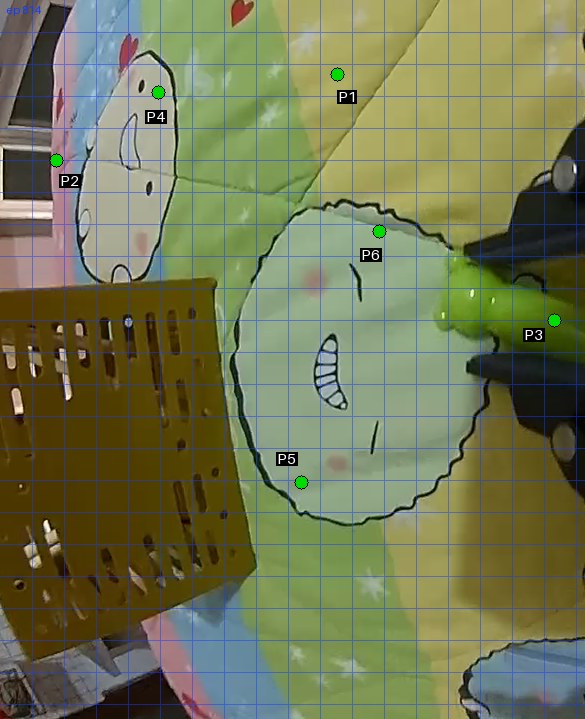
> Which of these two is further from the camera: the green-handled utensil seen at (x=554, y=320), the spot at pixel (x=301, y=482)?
the spot at pixel (x=301, y=482)
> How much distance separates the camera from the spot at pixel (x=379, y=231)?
13.7 cm
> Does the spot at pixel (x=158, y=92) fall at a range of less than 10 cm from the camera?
no
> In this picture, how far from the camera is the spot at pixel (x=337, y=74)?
13.4 cm
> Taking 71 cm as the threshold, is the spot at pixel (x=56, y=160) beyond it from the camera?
no
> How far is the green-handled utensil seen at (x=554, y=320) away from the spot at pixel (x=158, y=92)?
22.4 cm
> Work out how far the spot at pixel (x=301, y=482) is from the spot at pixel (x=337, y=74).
15.2 cm
